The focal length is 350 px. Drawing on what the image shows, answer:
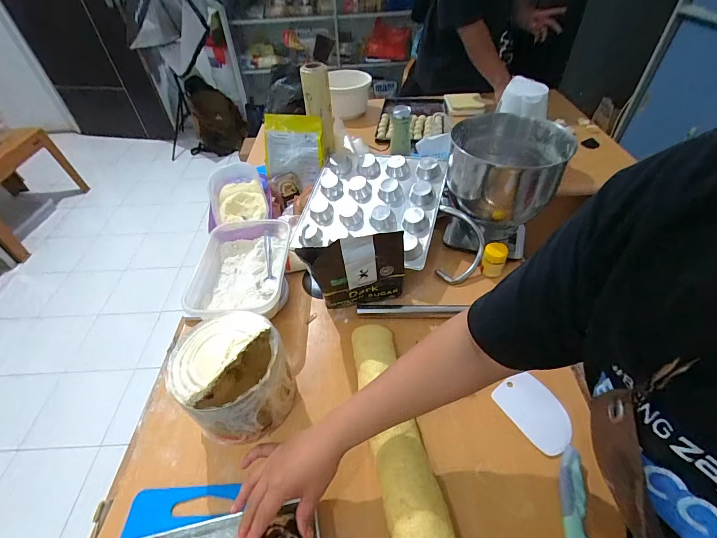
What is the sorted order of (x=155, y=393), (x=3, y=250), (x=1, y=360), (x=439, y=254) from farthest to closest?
(x=3, y=250), (x=1, y=360), (x=439, y=254), (x=155, y=393)

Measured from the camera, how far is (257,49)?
224.4 cm

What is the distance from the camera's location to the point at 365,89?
126.0cm

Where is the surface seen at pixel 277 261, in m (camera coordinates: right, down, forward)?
(-0.164, -0.016, 0.712)

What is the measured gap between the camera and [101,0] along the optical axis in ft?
6.17

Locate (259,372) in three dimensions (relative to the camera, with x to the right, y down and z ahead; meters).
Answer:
(-0.154, 0.161, 0.545)

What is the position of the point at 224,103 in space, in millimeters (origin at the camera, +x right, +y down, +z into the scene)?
(-889, -1096, 2313)

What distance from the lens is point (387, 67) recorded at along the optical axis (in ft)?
8.10

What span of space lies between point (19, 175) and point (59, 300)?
935mm

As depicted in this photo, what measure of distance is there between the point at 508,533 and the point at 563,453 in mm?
132

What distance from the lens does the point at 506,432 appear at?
1.680 feet

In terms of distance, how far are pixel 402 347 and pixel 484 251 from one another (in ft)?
0.86

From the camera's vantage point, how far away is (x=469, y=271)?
2.363 ft

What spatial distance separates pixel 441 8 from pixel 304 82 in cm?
62.1

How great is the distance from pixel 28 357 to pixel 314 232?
146.0 cm

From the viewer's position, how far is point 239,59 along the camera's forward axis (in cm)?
221.3

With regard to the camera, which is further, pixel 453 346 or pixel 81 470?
pixel 81 470

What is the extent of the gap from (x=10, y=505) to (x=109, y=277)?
987 mm

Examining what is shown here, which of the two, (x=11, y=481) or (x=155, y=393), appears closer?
(x=155, y=393)

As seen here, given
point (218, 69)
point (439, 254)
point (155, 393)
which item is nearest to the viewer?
point (155, 393)

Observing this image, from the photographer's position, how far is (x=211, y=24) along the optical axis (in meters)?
1.90

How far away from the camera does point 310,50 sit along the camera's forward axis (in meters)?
2.31

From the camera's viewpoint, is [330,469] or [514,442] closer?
[330,469]
